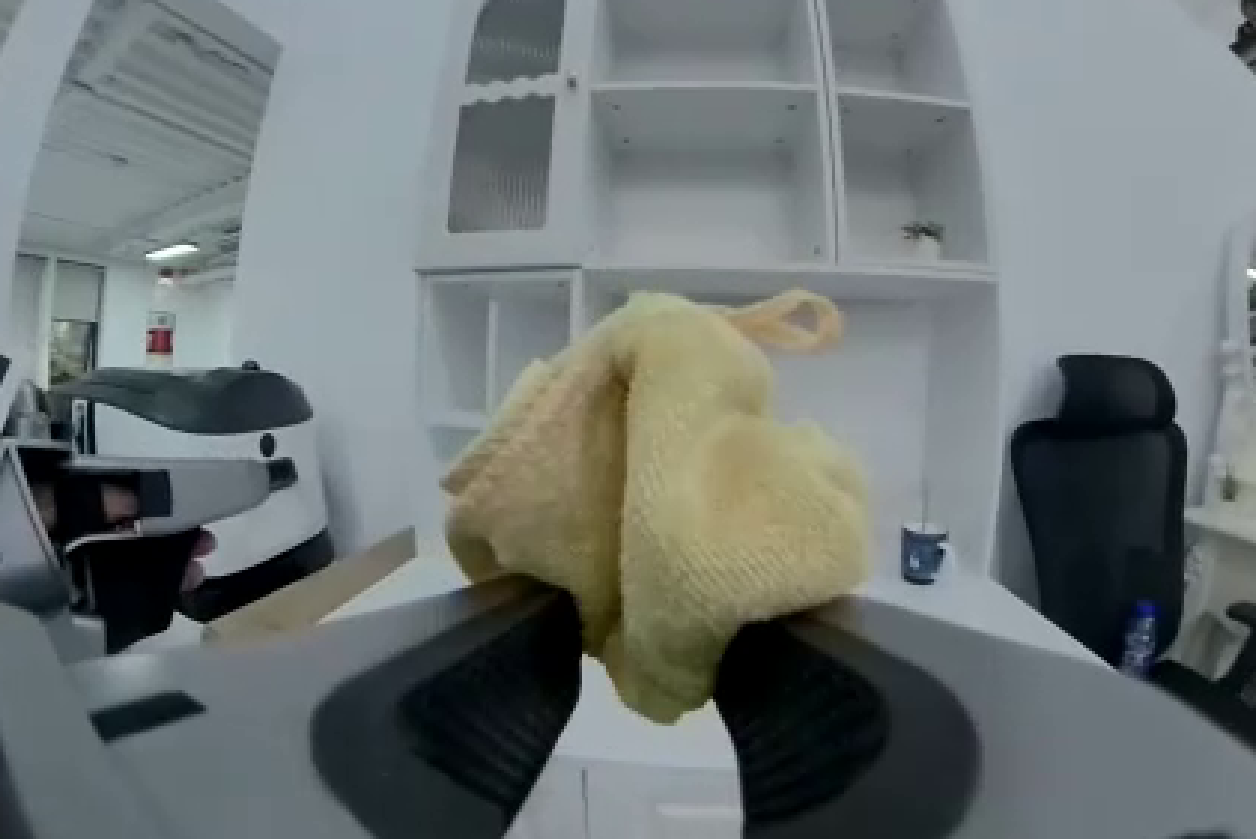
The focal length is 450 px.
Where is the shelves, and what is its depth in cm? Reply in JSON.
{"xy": [714, 153], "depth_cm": 91.6}
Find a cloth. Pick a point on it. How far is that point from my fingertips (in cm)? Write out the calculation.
Where the fingertips would meet: pixel (629, 569), depth ≈ 10.7 cm
Cloth: pixel (663, 479), depth ≈ 8.2 cm
Ahead = object depth − fingertip depth = 8.2 − 10.7 = -2.5 cm
Right of the fingertips ≈ 0.8 cm
Down from the fingertips ≈ -3.0 cm
Distance = √(ahead² + right² + down²) = √((-2.5)² + 0.8² + (-3.0)²) = 4.0 cm
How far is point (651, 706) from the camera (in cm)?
9.3
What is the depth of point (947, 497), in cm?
76.3
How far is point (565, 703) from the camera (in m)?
0.094
